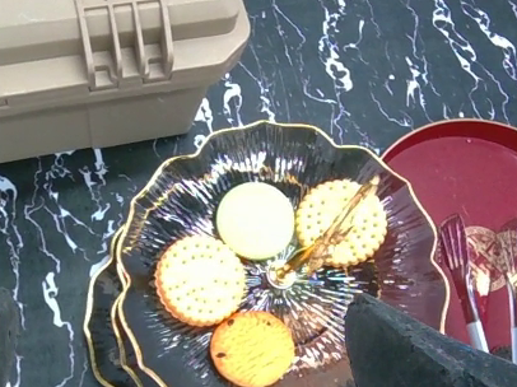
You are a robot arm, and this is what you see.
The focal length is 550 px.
Input: So the gripper opens to 5 centimeters. Is the biscuit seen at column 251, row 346 too wide for it?
a. No
b. Yes
Output: a
Input: How do I get the biscuit seen at column 251, row 346 to the location of the red tray seen at column 484, row 172? Answer in camera directions: left/right, up/down, forward/back.
a. 29.7 centimeters right, then 12.5 centimeters up, then 32.5 centimeters forward
b. 29.7 centimeters left, then 12.5 centimeters up, then 32.5 centimeters forward
c. 29.7 centimeters right, then 12.5 centimeters down, then 32.5 centimeters forward
d. 29.7 centimeters left, then 12.5 centimeters down, then 32.5 centimeters forward
Output: a
